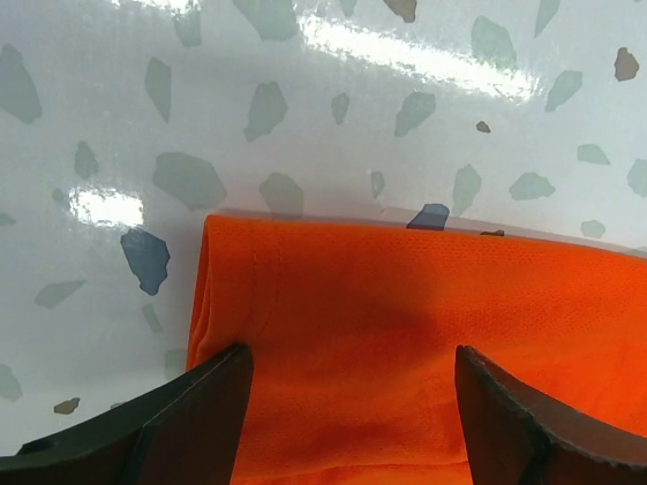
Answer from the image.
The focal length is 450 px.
> What's the distance from my viewpoint to the cloth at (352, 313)?
0.149 m
